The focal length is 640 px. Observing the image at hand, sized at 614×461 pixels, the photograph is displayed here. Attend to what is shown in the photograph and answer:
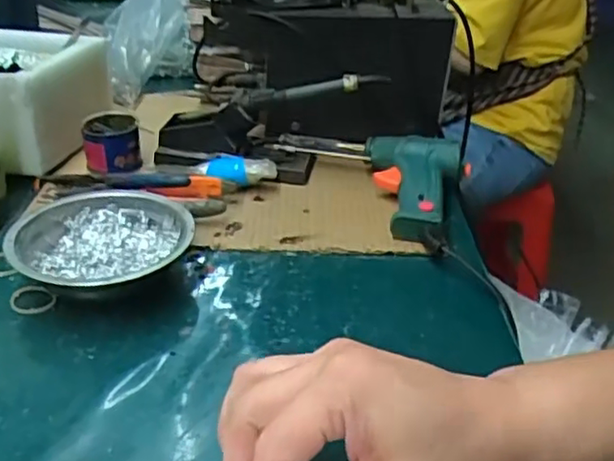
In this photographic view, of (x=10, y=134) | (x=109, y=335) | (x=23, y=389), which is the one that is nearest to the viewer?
(x=23, y=389)

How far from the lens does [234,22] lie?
60.2 centimetres

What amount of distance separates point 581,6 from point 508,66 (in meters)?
0.191

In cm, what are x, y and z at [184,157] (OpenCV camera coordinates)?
(-11.8, -7.1, 61.2)

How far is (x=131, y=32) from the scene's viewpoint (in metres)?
0.797

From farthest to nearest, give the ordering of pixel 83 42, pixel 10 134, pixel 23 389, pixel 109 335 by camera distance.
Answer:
pixel 83 42
pixel 10 134
pixel 109 335
pixel 23 389

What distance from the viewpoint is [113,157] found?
0.591 m

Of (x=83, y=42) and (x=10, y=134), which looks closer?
(x=10, y=134)

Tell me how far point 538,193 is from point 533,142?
12.8 centimetres

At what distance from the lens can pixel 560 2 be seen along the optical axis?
1.213m

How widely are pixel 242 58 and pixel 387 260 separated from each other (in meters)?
0.334

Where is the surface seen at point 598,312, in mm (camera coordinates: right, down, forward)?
(877, 245, 1980)

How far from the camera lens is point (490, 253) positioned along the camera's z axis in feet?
4.452

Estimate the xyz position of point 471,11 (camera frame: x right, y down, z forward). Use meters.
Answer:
(0.284, -0.378, 1.127)

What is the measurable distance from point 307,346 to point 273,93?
268 mm

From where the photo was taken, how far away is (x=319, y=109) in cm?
65.1

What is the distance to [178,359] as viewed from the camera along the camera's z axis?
397 millimetres

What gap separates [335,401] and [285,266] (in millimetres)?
246

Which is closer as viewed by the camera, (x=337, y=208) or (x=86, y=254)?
(x=86, y=254)

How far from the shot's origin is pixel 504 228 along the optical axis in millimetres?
1336

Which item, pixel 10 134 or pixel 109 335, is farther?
pixel 10 134

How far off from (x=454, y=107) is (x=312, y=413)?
106.9 cm

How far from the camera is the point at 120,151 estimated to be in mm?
600
